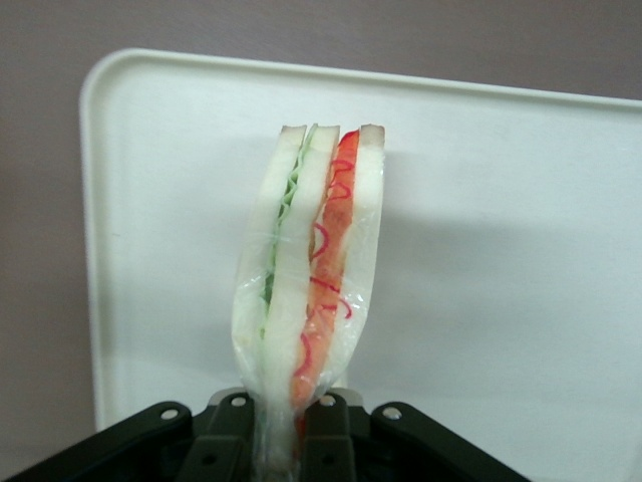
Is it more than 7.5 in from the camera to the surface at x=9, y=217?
Yes
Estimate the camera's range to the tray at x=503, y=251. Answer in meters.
The tray at x=503, y=251 is at a depth of 0.235 m.
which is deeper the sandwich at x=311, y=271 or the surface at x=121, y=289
Comparing how far the sandwich at x=311, y=271 and the surface at x=121, y=289 are from the camera, the farther is the surface at x=121, y=289.
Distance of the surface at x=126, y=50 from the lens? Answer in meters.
The surface at x=126, y=50 sits 0.211 m from the camera.
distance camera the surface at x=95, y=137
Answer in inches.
Relative to the camera, the surface at x=95, y=137 sits at a depth of 8.7 in.
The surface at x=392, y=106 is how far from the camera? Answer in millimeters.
The surface at x=392, y=106 appears at a camera distance of 216 mm.
